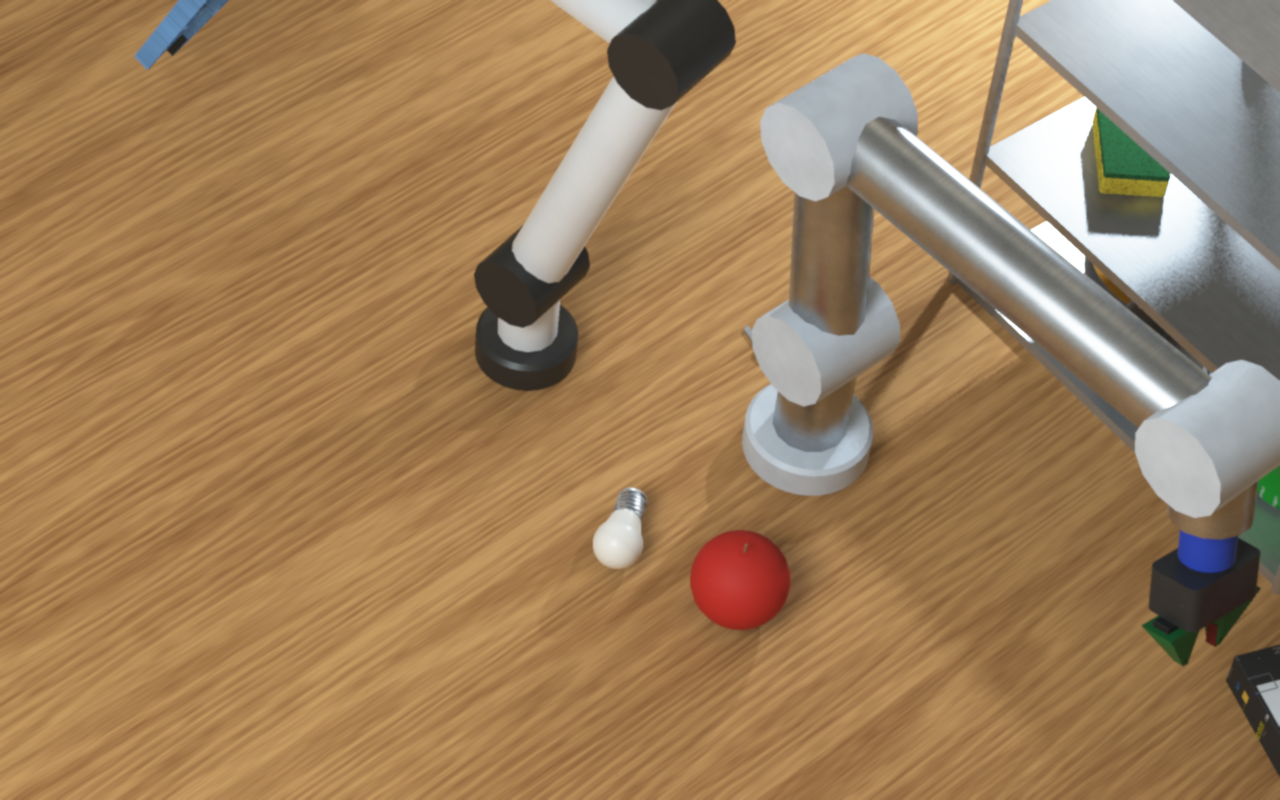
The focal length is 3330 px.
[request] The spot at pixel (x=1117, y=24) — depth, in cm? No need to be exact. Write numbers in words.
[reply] Two hundred eighty-four centimetres
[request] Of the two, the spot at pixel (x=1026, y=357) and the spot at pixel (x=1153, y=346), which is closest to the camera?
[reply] The spot at pixel (x=1153, y=346)
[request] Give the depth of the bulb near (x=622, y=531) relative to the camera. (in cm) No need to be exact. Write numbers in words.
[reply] Two hundred eighty-two centimetres
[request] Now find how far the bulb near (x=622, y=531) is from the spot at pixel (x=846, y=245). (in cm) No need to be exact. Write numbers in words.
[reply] Thirty-two centimetres
